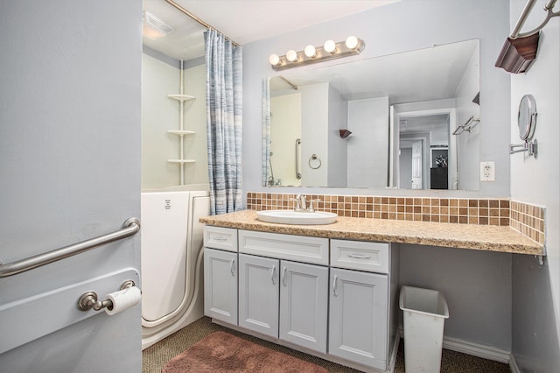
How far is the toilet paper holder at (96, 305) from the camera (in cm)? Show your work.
Edges: (76, 304), (137, 287)
Real size ≈ 17.4 cm
Size in the image = sqrt((137 - 76)^2 + (304 - 287)^2) = 63 px
Focal length ≈ 290 px
Distance = focal length * real size / size in the image = 290 * 17.4 / 63 = 80.1 cm
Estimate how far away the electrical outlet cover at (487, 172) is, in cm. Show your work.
Edges: (487, 161), (487, 181)
Real size ≈ 12.8 cm
Size in the image = 181 - 161 = 20 px
Distance = focal length * real size / size in the image = 290 * 12.8 / 20 = 185.6 cm
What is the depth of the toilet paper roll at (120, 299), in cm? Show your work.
Edges: (104, 309), (141, 295)
Real size ≈ 11.5 cm
Size in the image = sqrt((141 - 104)^2 + (309 - 295)^2) = 40 px
Distance = focal length * real size / size in the image = 290 * 11.5 / 40 = 83.4 cm
